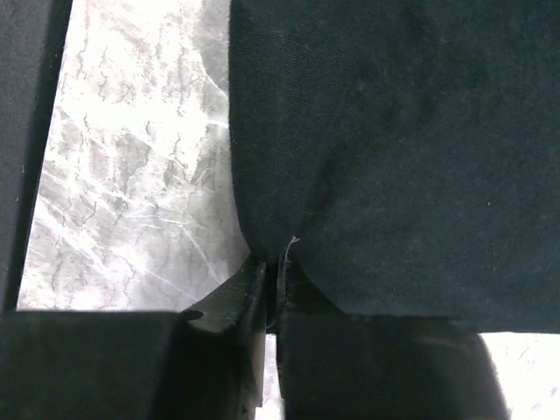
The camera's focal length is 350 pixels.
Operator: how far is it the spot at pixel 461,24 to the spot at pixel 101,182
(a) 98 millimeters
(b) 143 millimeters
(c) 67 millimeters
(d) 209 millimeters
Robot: (b)
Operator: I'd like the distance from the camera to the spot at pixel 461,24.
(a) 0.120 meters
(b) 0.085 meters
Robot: (a)
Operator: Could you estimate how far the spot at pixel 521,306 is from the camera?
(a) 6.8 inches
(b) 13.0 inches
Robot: (a)
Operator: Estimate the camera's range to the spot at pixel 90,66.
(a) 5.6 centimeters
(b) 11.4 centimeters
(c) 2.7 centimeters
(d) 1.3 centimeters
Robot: (b)
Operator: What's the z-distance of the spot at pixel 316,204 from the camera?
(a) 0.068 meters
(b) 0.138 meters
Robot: (b)
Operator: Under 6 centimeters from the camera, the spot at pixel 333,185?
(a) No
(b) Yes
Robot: (a)
